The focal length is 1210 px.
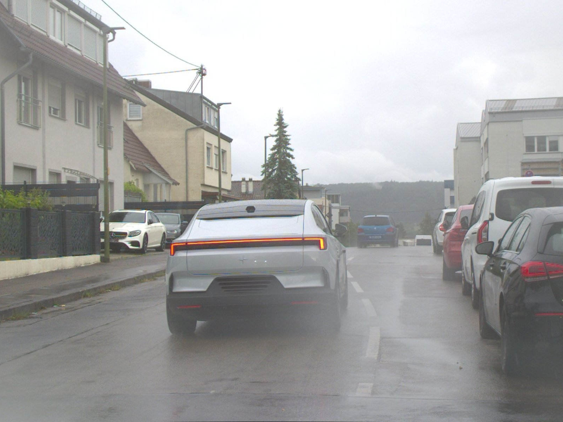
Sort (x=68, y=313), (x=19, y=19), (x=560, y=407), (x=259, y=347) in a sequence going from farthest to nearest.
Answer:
(x=19, y=19) > (x=68, y=313) > (x=259, y=347) > (x=560, y=407)

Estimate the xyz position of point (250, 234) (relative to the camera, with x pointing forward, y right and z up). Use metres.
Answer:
(12.79, -0.33, -0.25)

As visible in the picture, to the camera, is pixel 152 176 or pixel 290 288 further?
pixel 152 176

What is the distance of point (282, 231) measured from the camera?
12991 millimetres

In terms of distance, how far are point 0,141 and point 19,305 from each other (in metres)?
16.9

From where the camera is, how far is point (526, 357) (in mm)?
9920

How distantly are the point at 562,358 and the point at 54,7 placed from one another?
105 ft

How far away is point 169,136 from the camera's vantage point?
68991mm

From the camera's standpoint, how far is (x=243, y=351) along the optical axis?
487 inches

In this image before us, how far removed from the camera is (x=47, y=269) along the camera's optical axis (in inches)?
1032

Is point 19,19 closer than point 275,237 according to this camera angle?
No

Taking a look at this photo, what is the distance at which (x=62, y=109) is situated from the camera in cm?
4038

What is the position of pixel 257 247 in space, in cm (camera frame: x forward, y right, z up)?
(1268, -26, -38)

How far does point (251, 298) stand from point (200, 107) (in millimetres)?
58350

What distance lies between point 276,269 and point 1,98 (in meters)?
23.4

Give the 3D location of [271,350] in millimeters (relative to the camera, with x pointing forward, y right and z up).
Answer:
(12420, -98, -1424)

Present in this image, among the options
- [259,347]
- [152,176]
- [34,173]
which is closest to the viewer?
[259,347]

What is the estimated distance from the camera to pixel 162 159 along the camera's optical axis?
68.2 m

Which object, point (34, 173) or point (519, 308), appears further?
point (34, 173)

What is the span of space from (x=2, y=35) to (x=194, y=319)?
2361 centimetres

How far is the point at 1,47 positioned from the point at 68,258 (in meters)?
9.09

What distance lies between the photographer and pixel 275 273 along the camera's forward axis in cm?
1263

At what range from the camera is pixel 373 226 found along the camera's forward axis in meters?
54.2
